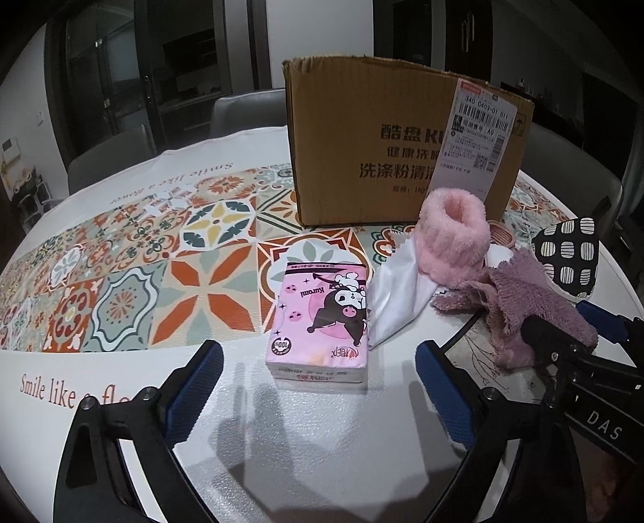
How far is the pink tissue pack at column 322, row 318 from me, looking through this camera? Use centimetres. roughly 12.9 centimetres
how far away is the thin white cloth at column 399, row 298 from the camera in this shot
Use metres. roughly 0.149 metres
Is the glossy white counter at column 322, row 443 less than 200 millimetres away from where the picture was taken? yes
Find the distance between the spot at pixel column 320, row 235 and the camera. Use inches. roughly 8.7 inches
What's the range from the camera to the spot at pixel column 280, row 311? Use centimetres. roughly 13.4 centimetres
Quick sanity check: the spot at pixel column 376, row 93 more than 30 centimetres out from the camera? no
